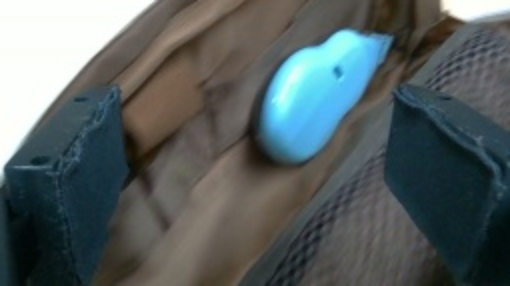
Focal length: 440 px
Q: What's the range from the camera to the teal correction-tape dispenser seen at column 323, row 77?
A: approximately 185 mm
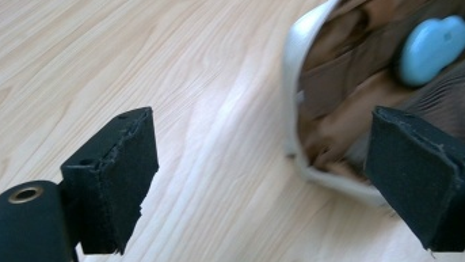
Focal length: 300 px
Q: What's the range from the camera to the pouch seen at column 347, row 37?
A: approximately 179 mm
